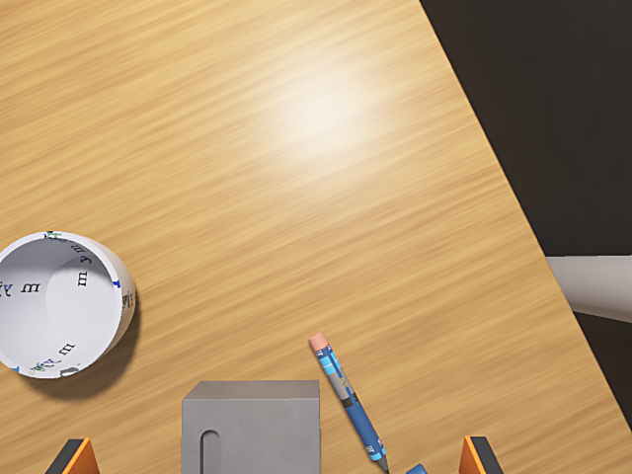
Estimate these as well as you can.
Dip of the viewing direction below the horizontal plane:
86°
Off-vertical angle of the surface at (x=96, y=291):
90°
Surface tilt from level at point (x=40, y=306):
60°
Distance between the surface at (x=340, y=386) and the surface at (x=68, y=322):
226 millimeters
